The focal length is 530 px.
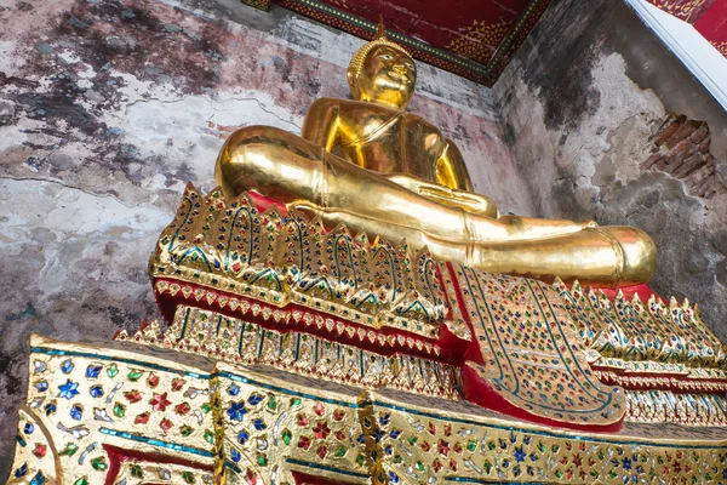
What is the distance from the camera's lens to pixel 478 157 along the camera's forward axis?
316cm

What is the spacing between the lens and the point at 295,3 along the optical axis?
124 inches

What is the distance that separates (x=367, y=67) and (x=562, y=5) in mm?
1473

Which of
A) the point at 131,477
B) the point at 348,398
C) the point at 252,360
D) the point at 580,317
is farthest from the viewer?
the point at 580,317

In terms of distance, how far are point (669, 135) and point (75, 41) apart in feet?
8.55

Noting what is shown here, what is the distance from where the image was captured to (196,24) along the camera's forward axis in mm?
2703

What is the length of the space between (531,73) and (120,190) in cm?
262

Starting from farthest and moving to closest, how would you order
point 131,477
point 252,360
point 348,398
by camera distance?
point 252,360
point 348,398
point 131,477

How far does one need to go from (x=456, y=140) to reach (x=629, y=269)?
1801 millimetres

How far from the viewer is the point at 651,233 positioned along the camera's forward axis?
7.48 ft

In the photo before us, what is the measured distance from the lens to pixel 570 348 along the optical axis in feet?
3.85

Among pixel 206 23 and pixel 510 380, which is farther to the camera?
pixel 206 23

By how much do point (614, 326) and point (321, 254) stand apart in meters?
0.74

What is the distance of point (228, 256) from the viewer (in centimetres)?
97

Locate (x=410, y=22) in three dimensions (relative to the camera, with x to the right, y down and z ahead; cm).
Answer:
(30, -144, 343)

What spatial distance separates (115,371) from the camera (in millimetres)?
667

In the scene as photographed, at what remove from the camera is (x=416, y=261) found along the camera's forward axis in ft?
4.10

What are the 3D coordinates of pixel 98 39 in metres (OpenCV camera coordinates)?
(-1.18, -0.90, 2.33)

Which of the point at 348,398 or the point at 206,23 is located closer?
the point at 348,398

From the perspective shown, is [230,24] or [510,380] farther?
[230,24]

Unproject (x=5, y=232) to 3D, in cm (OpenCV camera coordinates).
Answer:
(-107, -3, 157)

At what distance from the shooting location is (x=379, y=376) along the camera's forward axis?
1044mm

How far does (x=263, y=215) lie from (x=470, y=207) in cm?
94
